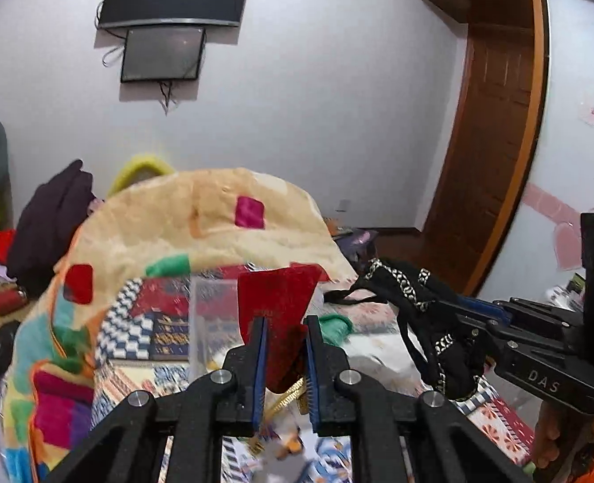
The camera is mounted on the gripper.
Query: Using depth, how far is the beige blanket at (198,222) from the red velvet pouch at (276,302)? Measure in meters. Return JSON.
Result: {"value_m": 0.56}
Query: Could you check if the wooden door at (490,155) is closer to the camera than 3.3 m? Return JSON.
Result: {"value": true}
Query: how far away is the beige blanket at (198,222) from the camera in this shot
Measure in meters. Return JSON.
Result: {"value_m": 0.63}
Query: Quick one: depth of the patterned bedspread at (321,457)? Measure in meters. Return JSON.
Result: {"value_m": 0.20}
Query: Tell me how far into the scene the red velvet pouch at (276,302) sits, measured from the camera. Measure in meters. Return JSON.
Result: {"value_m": 0.13}
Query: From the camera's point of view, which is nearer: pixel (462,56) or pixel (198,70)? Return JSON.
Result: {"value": "pixel (198,70)"}
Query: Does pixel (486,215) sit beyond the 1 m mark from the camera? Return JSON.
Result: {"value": true}
